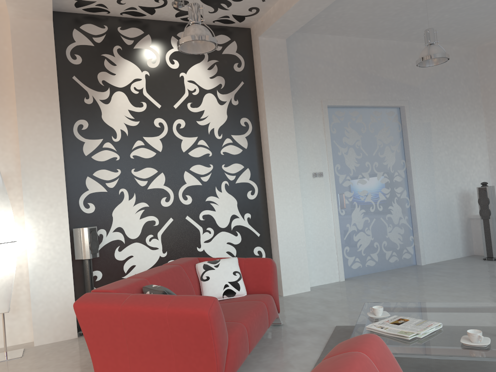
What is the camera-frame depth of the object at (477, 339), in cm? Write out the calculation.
Opposite edges: (461, 337), (490, 341)
Actual size across the view ≈ 17.2 cm
Size in the image = sqrt((490 - 461)^2 + (341 - 337)^2) = 29 px
Focal length ≈ 430 px
Depth = focal length * actual size / size in the image = 430 * 17.2 / 29 = 255.0 cm
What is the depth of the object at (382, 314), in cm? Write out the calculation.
Opposite edges: (367, 314), (390, 314)
Actual size across the view ≈ 16.9 cm
Size in the image = 390 - 367 = 23 px
Depth = focal length * actual size / size in the image = 430 * 16.9 / 23 = 316.0 cm
